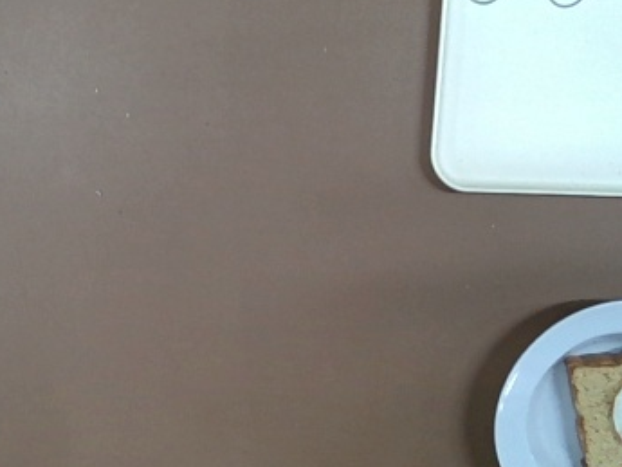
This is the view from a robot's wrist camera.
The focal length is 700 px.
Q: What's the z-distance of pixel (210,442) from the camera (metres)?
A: 0.631 metres.
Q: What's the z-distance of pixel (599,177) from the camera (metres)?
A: 0.630 metres.
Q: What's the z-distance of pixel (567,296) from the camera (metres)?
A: 0.646 metres.
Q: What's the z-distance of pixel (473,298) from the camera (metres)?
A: 0.638 metres.
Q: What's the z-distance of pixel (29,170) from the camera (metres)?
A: 0.578 metres.
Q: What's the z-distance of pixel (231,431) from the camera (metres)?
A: 0.632 metres.
